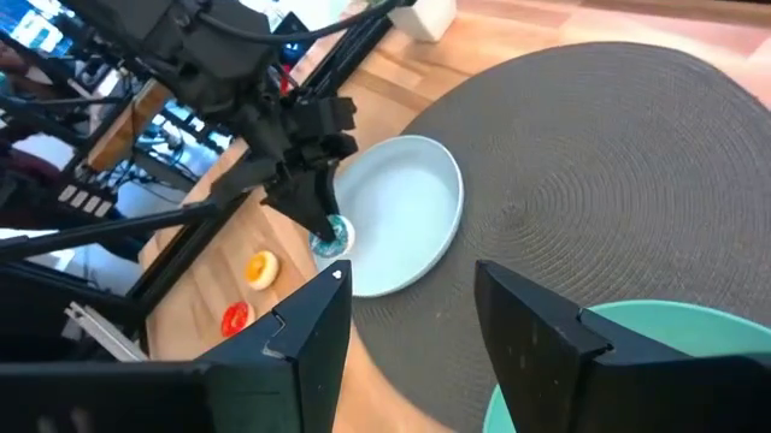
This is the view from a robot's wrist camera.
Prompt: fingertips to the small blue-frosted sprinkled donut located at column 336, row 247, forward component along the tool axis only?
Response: About 0.264 meters, forward only.

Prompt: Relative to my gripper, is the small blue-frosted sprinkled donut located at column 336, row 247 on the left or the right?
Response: Going by the photo, left.

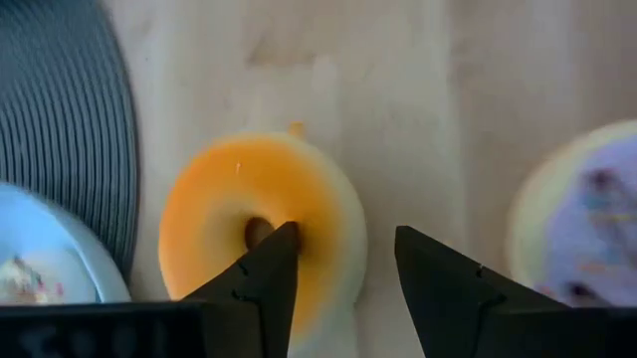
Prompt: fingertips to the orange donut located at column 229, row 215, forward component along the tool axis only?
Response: About 0.016 meters, forward only.

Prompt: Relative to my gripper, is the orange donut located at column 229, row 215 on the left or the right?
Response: Going by the photo, left.

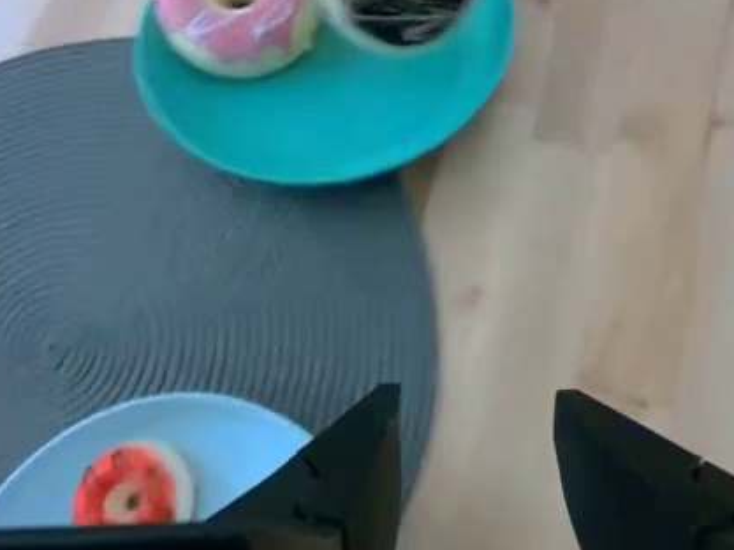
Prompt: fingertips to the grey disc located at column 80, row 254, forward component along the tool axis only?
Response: About 0.188 meters, forward only.

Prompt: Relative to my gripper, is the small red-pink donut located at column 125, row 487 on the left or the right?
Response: Going by the photo, left.

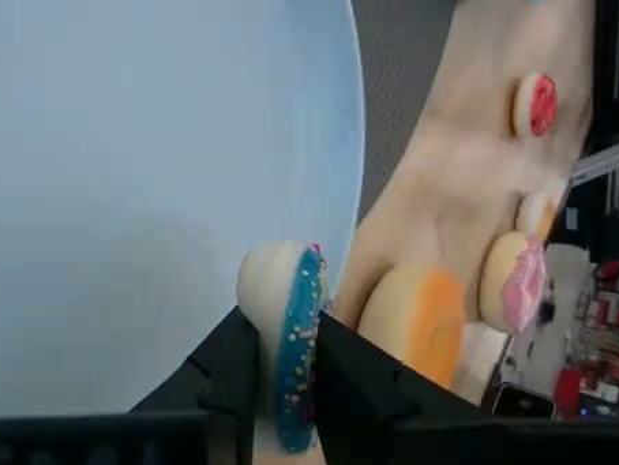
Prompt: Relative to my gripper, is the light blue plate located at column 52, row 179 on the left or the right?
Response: Going by the photo, left.

